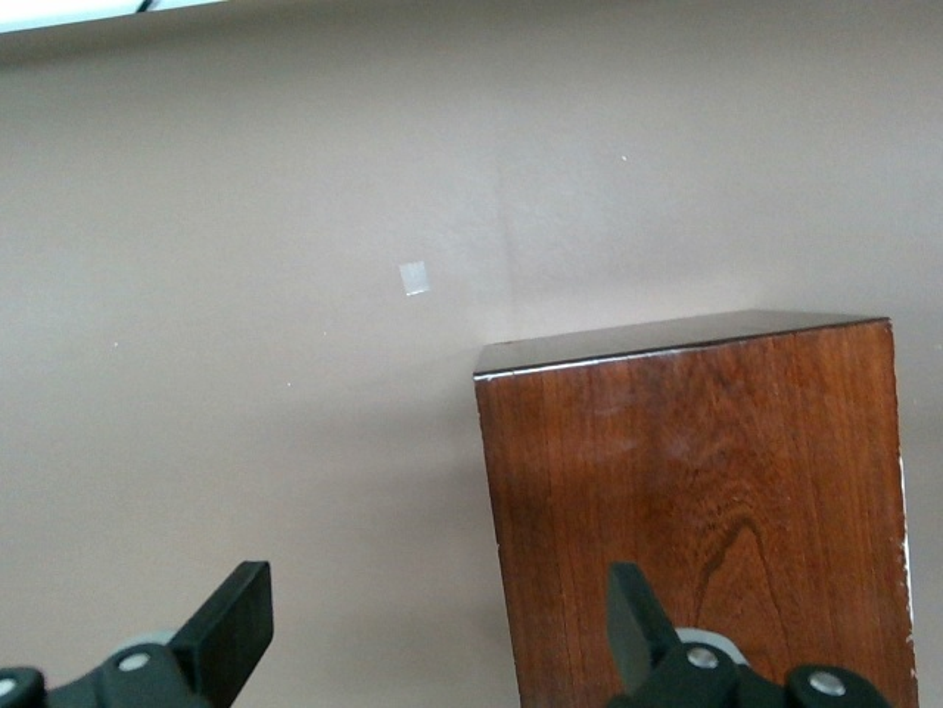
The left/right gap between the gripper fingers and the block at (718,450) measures 6.3 inches to the right.
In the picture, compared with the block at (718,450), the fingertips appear lower.
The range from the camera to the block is 13.9 inches.
